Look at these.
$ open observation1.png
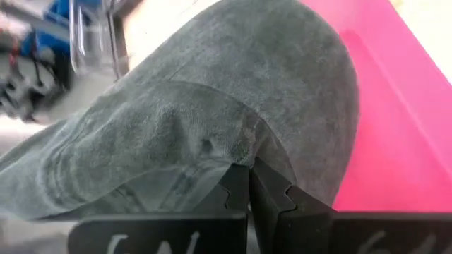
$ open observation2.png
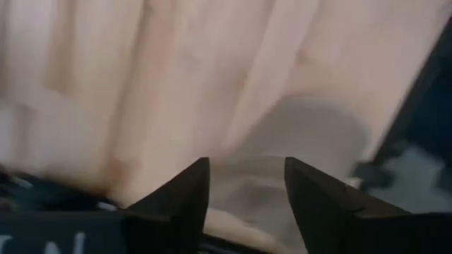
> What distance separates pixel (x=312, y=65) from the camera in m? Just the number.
0.284
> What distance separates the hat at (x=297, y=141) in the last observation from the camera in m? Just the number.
0.312
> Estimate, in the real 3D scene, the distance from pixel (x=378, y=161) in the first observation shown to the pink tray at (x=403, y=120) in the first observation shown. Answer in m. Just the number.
0.036
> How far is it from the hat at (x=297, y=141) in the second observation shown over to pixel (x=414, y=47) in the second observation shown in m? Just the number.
0.184
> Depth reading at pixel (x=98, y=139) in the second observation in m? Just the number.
0.303
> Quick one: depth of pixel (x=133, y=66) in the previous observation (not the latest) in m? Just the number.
0.371
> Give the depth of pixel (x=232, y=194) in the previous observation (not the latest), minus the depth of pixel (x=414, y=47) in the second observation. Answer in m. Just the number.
-0.212
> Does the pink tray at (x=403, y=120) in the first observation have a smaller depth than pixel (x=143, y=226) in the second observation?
nope
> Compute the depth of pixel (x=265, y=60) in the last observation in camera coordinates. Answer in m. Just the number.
0.281
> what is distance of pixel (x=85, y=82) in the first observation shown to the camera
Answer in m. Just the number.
2.304
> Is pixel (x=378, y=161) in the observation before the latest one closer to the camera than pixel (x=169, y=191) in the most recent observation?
nope
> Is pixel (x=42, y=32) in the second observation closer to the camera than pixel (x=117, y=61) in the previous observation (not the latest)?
yep
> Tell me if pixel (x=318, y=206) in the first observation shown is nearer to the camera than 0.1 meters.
yep
